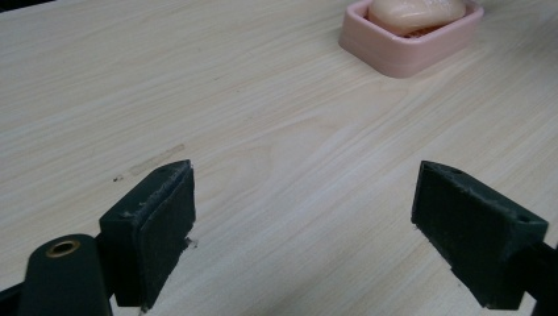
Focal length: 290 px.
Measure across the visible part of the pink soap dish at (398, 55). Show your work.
Actual size ≈ 12.8 cm
Opposite edges: (340, 38), (470, 38)
Size in the image = 470 - 340 = 130 px
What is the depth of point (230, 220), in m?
0.174
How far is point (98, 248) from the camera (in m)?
0.063
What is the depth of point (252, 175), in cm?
19.3
